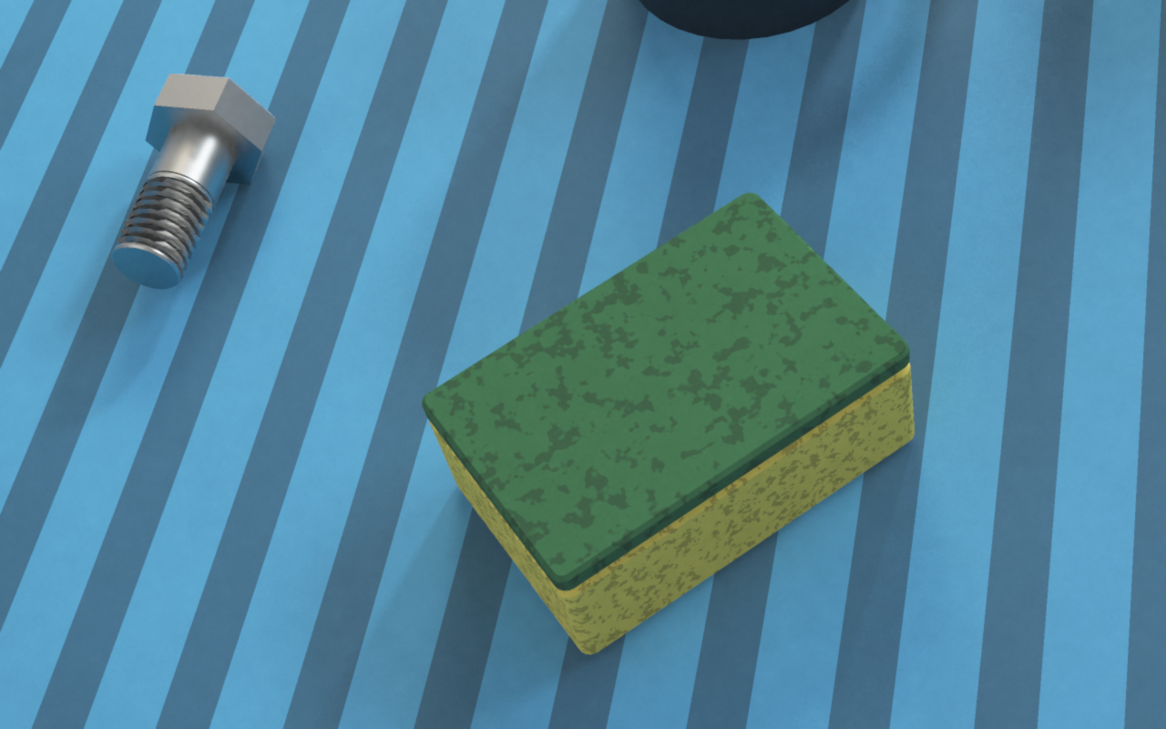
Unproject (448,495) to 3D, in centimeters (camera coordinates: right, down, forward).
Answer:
(-3.3, 3.2, 46.7)

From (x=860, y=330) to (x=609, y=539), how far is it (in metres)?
0.075

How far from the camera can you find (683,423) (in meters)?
0.422

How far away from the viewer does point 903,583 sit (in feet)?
1.418

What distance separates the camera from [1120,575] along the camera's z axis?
1.391 ft

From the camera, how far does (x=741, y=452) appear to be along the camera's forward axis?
415 millimetres

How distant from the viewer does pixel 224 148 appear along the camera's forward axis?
0.521 meters

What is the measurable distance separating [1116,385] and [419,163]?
199 mm

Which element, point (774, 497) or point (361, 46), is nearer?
point (774, 497)

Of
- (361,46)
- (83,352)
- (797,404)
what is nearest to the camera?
(797,404)

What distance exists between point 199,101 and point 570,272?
0.367ft

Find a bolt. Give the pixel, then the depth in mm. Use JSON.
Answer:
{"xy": [189, 172], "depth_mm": 512}

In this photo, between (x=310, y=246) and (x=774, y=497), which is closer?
(x=774, y=497)

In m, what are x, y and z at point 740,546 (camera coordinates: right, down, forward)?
(0.036, 0.042, 0.438)

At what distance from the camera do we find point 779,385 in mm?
423

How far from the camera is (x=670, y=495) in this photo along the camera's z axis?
1.352ft

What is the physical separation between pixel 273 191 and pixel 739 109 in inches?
5.18

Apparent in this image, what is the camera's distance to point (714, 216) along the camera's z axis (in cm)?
45.4
